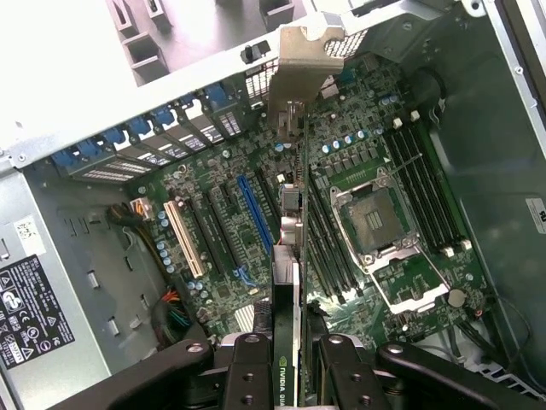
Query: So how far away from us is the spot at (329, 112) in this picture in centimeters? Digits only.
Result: 36.5
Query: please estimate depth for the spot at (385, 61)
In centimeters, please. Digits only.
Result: 35.3
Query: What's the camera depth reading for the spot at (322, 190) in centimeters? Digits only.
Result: 36.6
